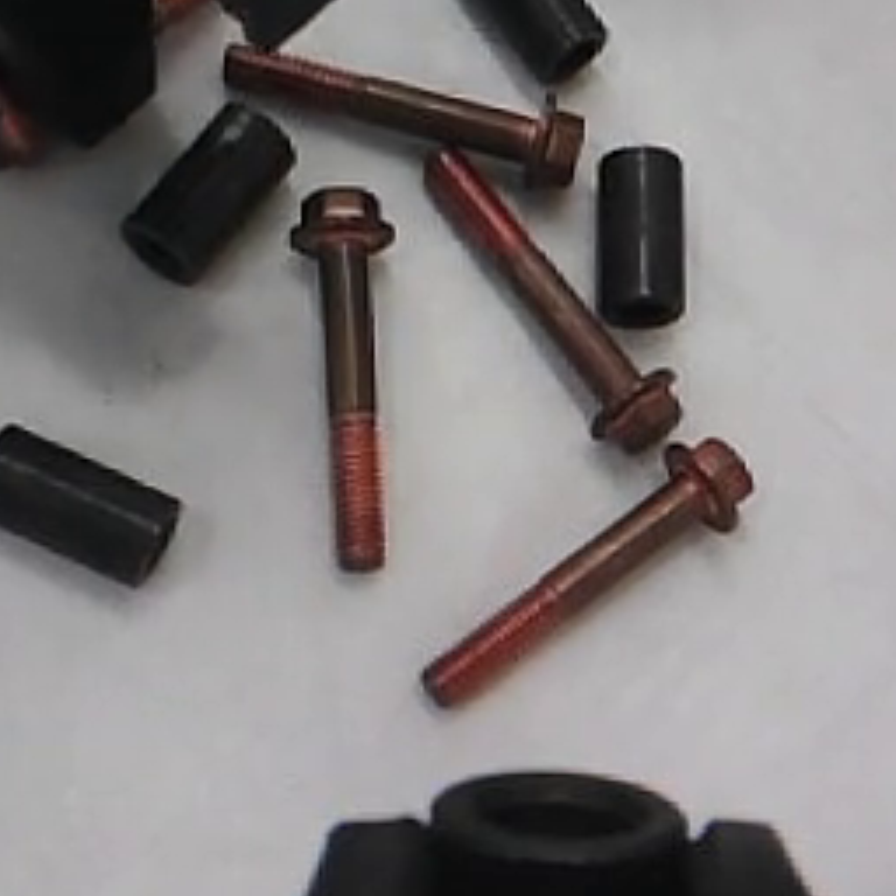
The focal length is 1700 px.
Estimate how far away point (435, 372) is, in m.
0.340
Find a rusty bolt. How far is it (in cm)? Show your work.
Location: (540, 141)
Endpoints: (245, 46), (578, 154)
Apparent span = √((578 - 245)² + (154 - 46)²) = 350 px
True span ≈ 7.1 cm
Distance from the camera = focal length · true span / apparent span = 1700 · 7.1 / 350 = 34.5 cm
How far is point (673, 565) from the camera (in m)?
0.337
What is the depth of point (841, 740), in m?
0.332
